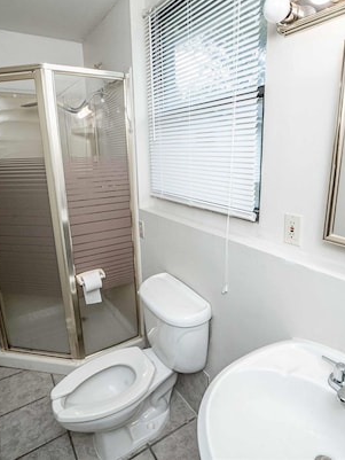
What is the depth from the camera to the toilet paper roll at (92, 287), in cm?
174.6
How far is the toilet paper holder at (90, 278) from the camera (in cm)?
172.9
